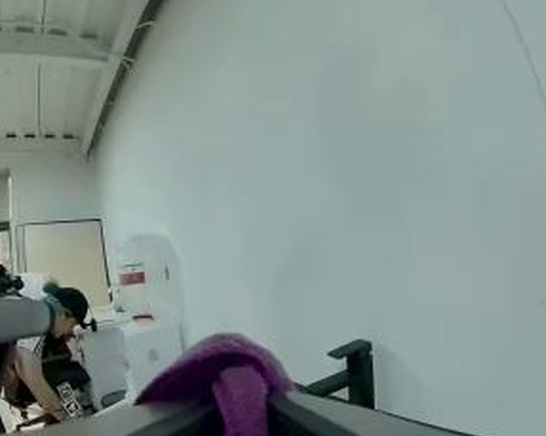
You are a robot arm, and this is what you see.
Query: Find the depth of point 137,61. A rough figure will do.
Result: Around 2.0 m.
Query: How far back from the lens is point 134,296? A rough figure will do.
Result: Around 1.4 m.
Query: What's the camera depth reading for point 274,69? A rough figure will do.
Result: Around 0.9 m.
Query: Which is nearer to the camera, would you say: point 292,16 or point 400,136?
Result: Point 400,136.
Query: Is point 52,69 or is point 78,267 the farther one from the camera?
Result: Point 78,267.
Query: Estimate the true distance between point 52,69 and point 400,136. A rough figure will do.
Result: Around 3.0 m.
